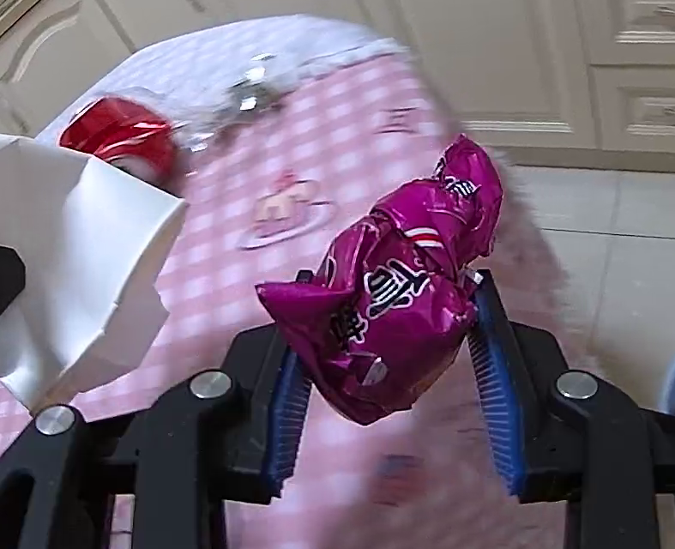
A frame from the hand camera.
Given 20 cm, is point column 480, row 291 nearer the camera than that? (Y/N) Y
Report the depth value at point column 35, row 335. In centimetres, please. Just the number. 16.6
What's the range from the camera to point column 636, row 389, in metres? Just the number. 0.786
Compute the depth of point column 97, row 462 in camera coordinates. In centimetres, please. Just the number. 7.6
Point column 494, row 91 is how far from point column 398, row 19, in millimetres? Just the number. 238
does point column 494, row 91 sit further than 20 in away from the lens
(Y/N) Y
